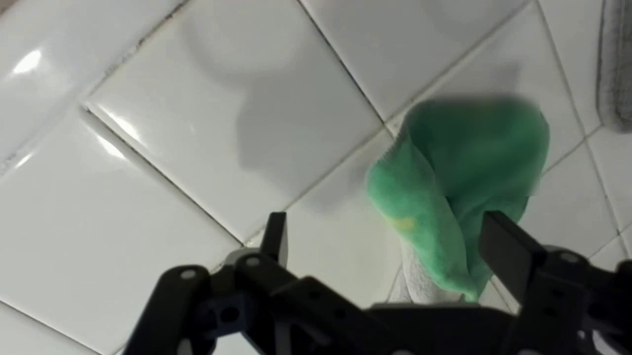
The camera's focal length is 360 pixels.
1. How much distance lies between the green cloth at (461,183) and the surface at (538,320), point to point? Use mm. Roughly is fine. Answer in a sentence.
Taking depth into account, the green cloth at (461,183) and the surface at (538,320) are 154 mm apart.
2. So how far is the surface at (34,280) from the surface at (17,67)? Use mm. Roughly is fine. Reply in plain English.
Straight-line distance, the surface at (34,280) to the surface at (17,67): 112 mm.
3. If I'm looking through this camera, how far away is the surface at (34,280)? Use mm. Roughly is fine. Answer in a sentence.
The surface at (34,280) has a depth from the camera of 195 mm.
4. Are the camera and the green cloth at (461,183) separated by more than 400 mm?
no
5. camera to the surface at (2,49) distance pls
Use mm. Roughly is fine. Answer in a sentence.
Looking through the camera, the surface at (2,49) is about 155 mm away.
